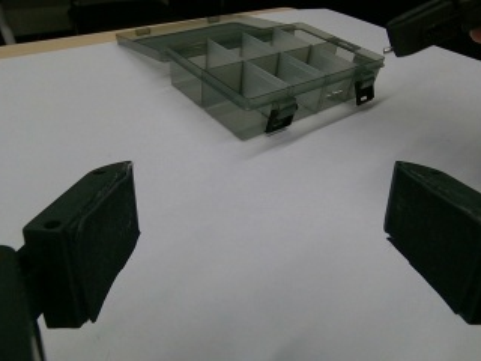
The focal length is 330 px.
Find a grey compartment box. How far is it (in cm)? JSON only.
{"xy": [278, 83], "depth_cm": 28.8}
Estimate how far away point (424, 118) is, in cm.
34.9
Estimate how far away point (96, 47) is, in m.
0.412
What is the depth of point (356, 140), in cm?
30.3
